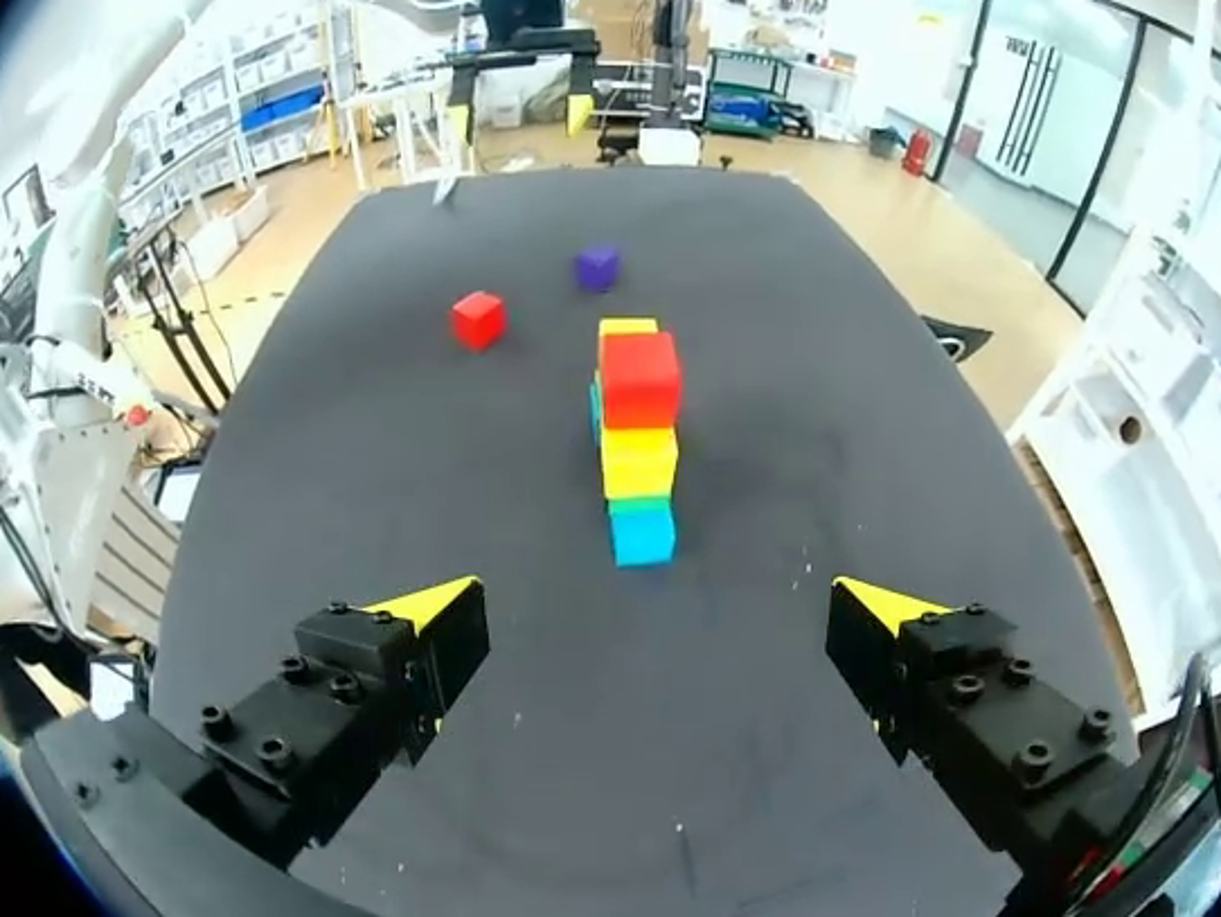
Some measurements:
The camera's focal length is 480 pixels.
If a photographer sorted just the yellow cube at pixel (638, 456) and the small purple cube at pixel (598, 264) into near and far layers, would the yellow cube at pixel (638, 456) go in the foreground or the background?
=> the foreground
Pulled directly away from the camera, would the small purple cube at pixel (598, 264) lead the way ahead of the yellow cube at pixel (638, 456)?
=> yes
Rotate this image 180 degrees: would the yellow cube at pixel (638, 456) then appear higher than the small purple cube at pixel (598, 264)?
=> yes
